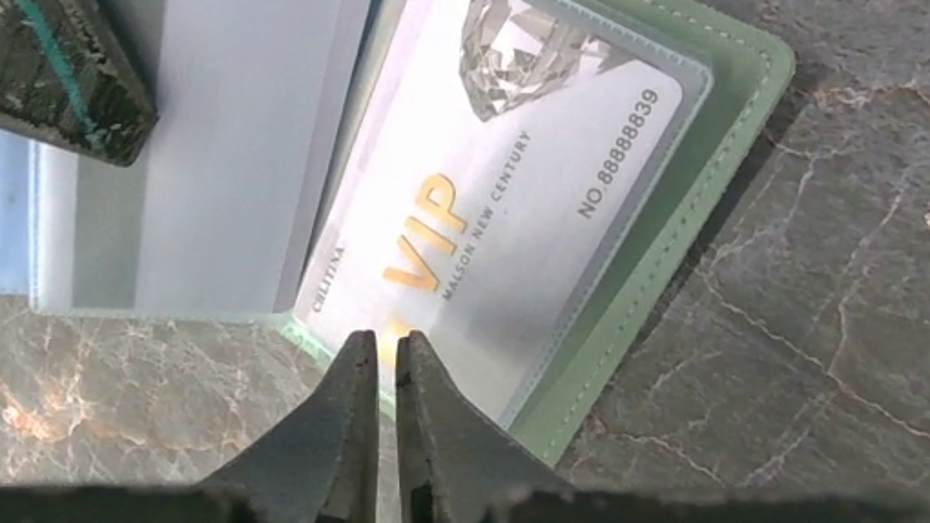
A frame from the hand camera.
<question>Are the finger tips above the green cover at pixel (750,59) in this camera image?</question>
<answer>No.</answer>
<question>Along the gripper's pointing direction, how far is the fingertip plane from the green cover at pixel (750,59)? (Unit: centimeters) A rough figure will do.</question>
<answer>The green cover at pixel (750,59) is 4 centimeters ahead.</answer>
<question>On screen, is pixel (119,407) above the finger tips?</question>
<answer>No.</answer>
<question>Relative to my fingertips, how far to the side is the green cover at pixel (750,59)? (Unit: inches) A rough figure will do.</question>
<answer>I'd say 3 inches to the right.</answer>
